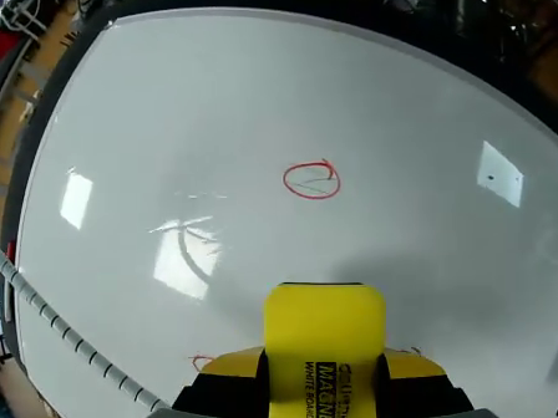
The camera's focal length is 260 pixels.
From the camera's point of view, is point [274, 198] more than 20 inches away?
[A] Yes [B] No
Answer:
B
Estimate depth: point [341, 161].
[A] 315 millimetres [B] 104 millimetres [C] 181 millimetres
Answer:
C
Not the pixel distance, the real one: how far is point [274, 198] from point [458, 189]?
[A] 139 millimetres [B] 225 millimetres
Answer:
A
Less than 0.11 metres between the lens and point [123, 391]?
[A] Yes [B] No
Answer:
B
